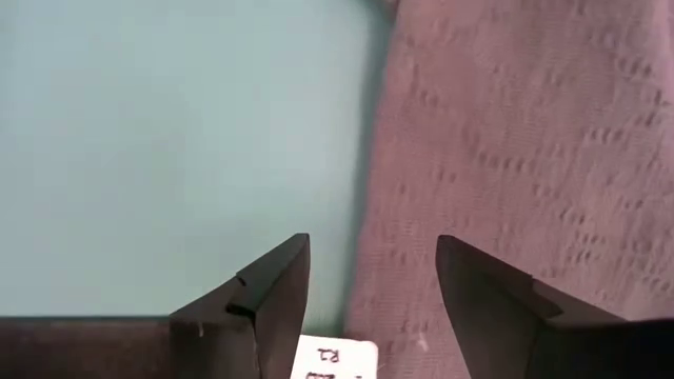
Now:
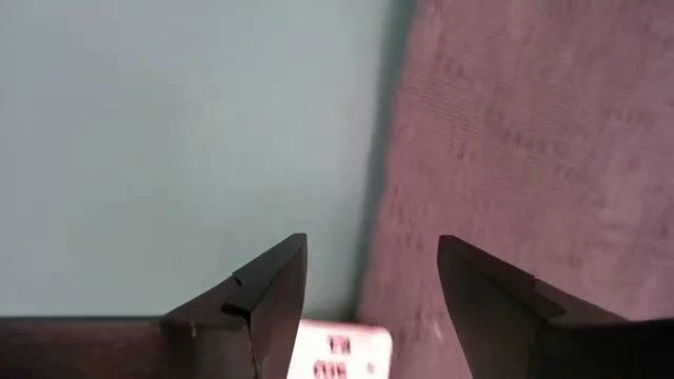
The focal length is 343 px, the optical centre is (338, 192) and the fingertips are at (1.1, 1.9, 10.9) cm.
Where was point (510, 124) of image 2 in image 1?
[485, 147]
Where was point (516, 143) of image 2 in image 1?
[492, 164]
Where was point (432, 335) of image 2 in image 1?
[417, 348]
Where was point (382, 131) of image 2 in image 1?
[365, 153]
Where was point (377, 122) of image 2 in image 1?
[360, 146]
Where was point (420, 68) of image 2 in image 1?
[396, 99]
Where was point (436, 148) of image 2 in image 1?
[415, 171]
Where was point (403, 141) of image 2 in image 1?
[383, 164]
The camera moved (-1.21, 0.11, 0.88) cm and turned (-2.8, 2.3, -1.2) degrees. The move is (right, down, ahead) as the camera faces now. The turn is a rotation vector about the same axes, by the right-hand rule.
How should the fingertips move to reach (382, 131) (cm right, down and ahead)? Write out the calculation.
Match in image 1: (365, 153)
Lens distortion: small
With the camera's turn undone = (365, 153) rotated by (2.8, -2.3, 1.2) degrees = (352, 136)
Shift in x = 352 − 382 = -30 px
Pixels from centre = 352 − 338 = 14 px
Depth = (focal length × move right − pixels from centre × move ahead) / shift = (343 × (-1.21) − 14 × 0.88) / (-30) = (-415.03 − 12.32) / (-30) = -427.35 / (-30) = 14.2 cm
Right of the camera = (x − centre x) × depth / focal length = (382 − 338) × 14.2 / 343 = 1.8 cm
Down from the camera = (y − centre y) × depth / focal length = (131 − 192) × 14.2 / 343 = -2.5 cm
Offset = (right, down, depth) − fingertips = (1.8, -2.5, 14.2) − (1.1, 1.9, 10.9) = (0.7, -4.4, 3.3) cm
Between the fingers? no
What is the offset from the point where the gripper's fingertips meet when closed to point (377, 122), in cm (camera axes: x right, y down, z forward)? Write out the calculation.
Match in image 1: (360, 146)
Lens distortion: small
With the camera's turn undone = (360, 146) rotated by (2.8, -2.3, 1.2) degrees = (347, 129)
Shift in x = 347 − 377 = -30 px
Pixels from centre = 347 − 338 = 9 px
Depth = (focal length × move right − pixels from centre × move ahead) / shift = (343 × (-1.21) − 9 × 0.88) / (-30) = (-415.03 − 7.92) / (-30) = -422.95 / (-30) = 14.1 cm
Right of the camera = (x − centre x) × depth / focal length = (377 − 338) × 14.1 / 343 = 1.6 cm
Down from the camera = (y − centre y) × depth / focal length = (122 − 192) × 14.1 / 343 = -2.9 cm
Offset = (right, down, depth) − fingertips = (1.6, -2.9, 14.1) − (1.1, 1.9, 10.9) = (0.5, -4.8, 3.2) cm
Between the fingers? no
